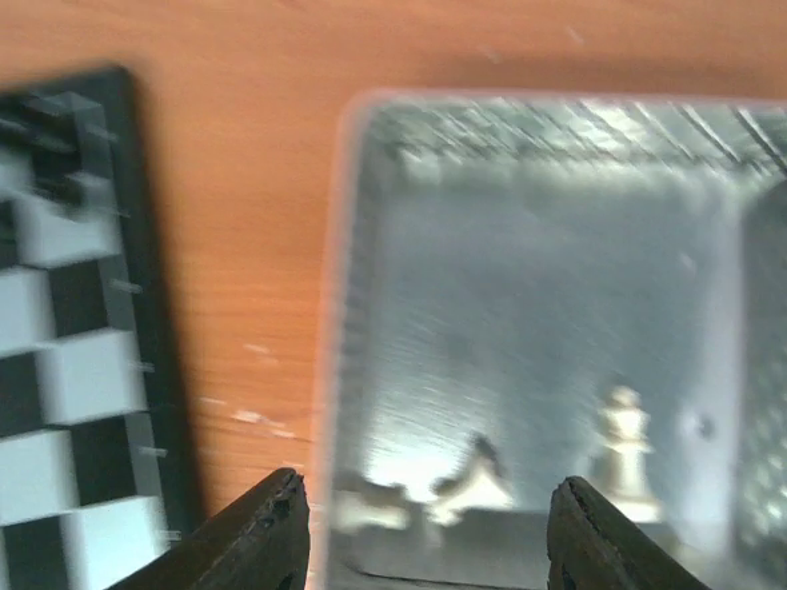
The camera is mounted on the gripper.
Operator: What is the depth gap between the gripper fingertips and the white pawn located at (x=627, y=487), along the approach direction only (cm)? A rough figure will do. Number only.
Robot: 8
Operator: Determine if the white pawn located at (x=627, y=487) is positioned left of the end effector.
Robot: No.
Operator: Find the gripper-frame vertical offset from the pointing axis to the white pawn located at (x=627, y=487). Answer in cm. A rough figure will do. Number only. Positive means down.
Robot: 8
